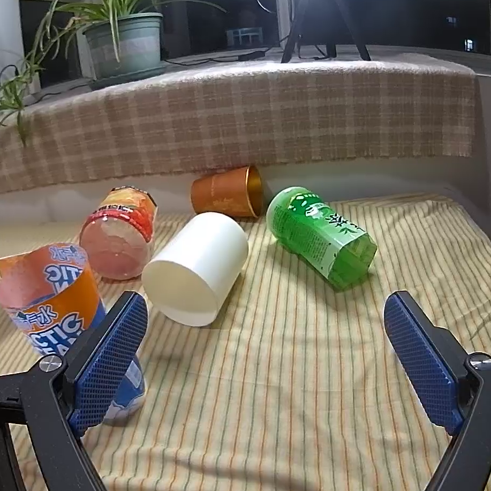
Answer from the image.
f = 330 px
In this wrist-camera image, is the white cup @ column 187, row 281 farther from the camera than the copper cup @ column 234, row 192 or closer to it?
Closer.
Is the white cup @ column 187, row 281 narrower than 10 cm or not? (yes/no)
Yes.
In the image, to move the white cup @ column 187, row 281 to the copper cup @ column 234, row 192, is the direction down or up?
Up.
